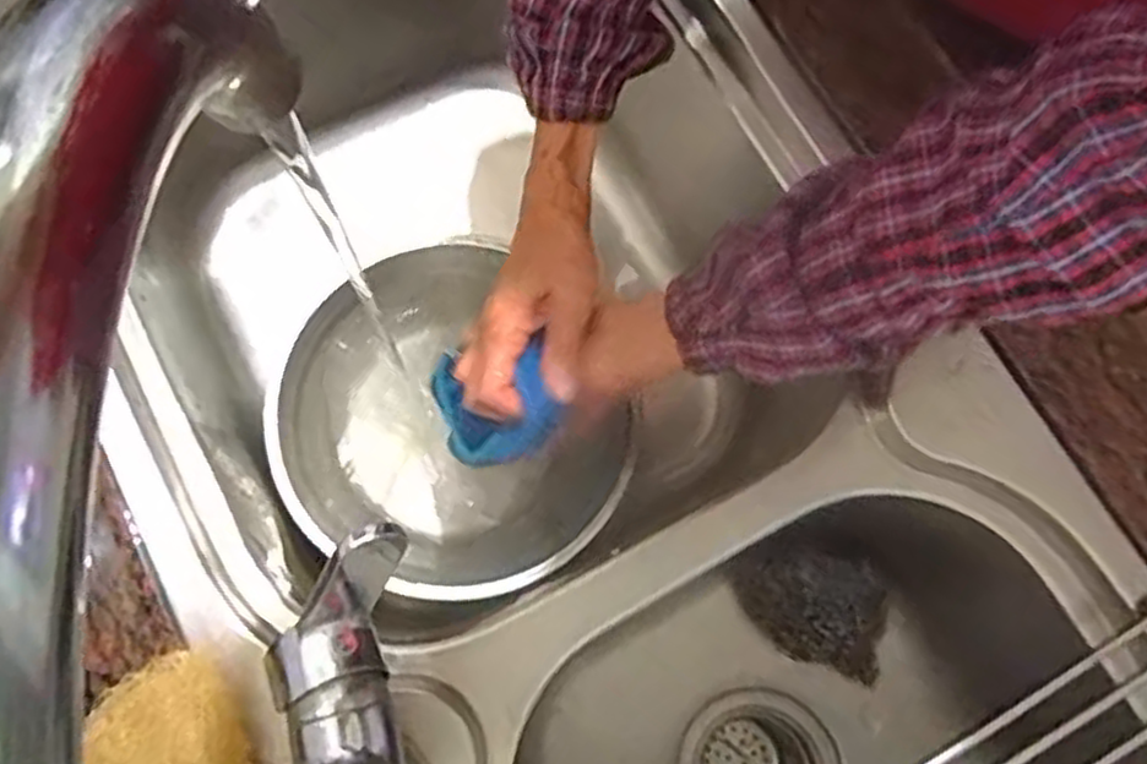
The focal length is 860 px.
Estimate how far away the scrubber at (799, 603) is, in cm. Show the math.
Edge pixels: (728, 570), (888, 615)
Real size ≈ 10.8 cm
Apparent size = √((888 − 728)² + (615 − 570)²) = 166 px
Depth = focal length × real size / apparent size = 860 × 10.8 / 166 = 56.0 cm
